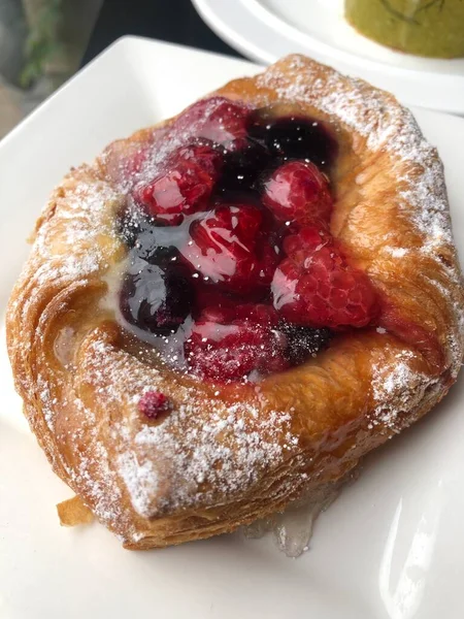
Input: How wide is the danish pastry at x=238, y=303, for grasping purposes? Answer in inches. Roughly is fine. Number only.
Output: 4
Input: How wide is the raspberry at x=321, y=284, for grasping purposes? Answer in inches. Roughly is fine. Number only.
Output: 1
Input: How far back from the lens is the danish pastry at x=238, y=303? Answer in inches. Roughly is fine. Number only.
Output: 8
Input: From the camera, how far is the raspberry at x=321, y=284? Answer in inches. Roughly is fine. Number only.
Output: 8
